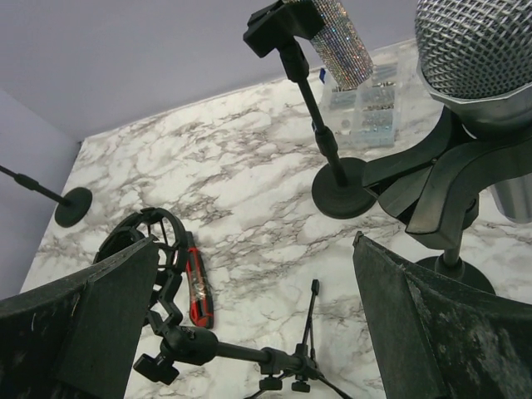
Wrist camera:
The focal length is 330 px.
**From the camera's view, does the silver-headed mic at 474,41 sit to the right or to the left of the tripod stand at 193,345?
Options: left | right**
right

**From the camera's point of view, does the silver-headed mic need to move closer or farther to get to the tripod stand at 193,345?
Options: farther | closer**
farther

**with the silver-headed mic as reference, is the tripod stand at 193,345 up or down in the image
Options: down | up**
down

